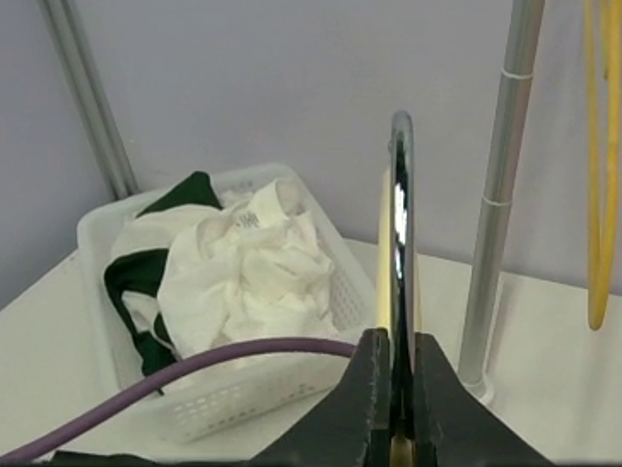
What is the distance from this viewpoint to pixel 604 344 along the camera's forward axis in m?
0.695

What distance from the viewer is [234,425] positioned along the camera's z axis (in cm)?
67.8

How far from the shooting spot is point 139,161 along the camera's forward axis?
3.397 ft

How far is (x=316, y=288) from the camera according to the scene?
2.338ft

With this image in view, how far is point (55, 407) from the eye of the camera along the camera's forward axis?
736mm

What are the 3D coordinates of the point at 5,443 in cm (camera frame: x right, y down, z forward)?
(-30.2, 21.1, 70.7)

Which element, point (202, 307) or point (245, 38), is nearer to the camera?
point (202, 307)

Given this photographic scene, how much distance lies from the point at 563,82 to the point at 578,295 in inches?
10.27

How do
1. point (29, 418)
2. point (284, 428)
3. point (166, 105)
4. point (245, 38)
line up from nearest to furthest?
1. point (284, 428)
2. point (29, 418)
3. point (245, 38)
4. point (166, 105)

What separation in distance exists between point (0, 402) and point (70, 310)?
0.471 ft

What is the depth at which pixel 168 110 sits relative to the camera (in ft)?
3.084

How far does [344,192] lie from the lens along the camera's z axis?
0.876 meters

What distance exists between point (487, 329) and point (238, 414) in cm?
25.8

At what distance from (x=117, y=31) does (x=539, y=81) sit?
53.9 centimetres

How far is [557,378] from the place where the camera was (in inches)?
26.29

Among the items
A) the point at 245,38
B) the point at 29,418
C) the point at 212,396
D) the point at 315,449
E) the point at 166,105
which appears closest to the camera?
the point at 315,449

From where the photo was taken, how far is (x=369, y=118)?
789 mm

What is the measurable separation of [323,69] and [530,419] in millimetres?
447

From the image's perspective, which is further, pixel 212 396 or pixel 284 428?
pixel 284 428

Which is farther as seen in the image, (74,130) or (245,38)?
(74,130)

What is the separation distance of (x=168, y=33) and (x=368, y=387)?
2.689 feet

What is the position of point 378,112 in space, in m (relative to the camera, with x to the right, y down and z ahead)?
(0.079, -0.140, 0.776)

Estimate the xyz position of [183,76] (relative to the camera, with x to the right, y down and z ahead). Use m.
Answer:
(-0.158, -0.199, 0.890)
